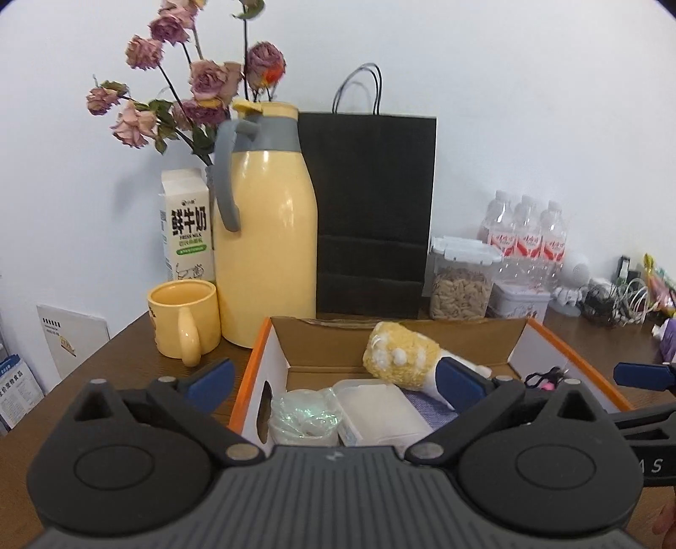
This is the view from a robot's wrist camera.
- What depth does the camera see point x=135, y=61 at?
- 334 mm or so.
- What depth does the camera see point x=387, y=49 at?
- 475 mm or so.
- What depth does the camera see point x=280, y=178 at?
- 350 mm or so.
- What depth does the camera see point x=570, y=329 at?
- 473 mm or so.
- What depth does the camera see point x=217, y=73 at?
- 329 mm or so.
